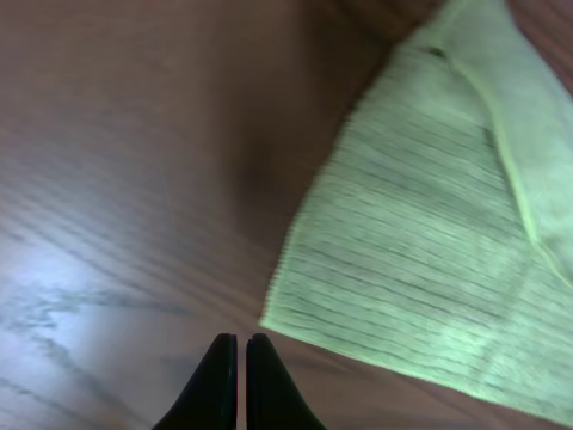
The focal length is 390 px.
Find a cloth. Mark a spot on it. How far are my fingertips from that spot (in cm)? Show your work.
Where the fingertips would meet: at (236, 353), depth ≈ 9.5 cm
Cloth: at (447, 274), depth ≈ 23.8 cm
Ahead = object depth - fingertip depth = 23.8 - 9.5 = 14.3 cm
Right of the fingertips ≈ 12.9 cm
Down from the fingertips ≈ 0.2 cm
Distance = sqrt(ahead^2 + right^2 + down^2) = sqrt(14.3^2 + 12.9^2 + 0.2^2) = 19.3 cm
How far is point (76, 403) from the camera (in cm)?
21.5
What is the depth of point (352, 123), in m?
0.217
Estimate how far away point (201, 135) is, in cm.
20.6
